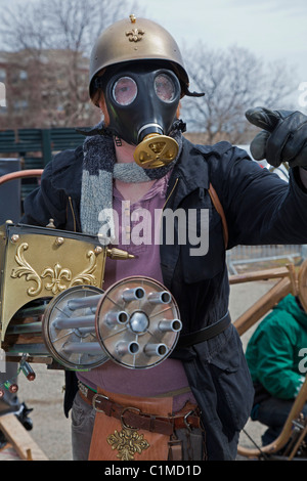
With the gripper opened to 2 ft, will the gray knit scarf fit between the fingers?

Yep

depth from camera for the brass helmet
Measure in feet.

8 ft, roughly.

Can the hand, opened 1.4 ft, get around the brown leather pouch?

Yep

